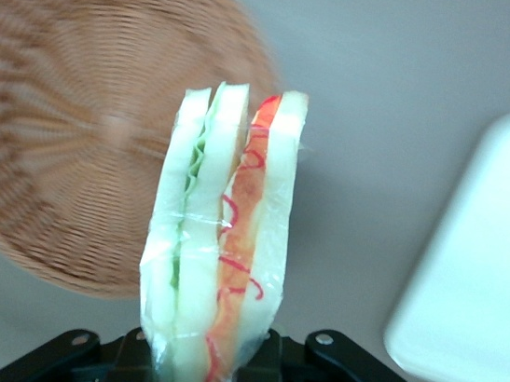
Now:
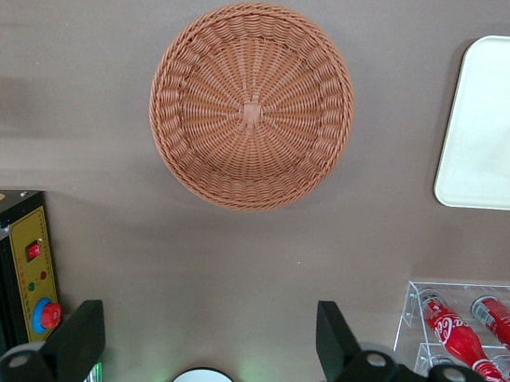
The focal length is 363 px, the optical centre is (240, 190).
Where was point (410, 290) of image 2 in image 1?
out of view
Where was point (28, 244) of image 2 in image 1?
out of view
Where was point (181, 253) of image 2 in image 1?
out of view
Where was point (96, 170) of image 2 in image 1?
out of view
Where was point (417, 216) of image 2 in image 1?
hidden
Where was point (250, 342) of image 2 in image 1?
out of view
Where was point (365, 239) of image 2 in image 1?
hidden
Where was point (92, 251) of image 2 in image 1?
out of view
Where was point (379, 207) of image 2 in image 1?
[295, 334]
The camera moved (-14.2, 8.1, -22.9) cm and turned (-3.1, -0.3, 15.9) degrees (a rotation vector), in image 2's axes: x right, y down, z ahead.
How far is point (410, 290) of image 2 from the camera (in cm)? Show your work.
In image 1: out of view, so can't triangulate
Estimated depth ~ 66.1 cm
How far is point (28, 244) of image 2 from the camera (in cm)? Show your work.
In image 1: out of view, so can't triangulate
Estimated depth ~ 56.7 cm
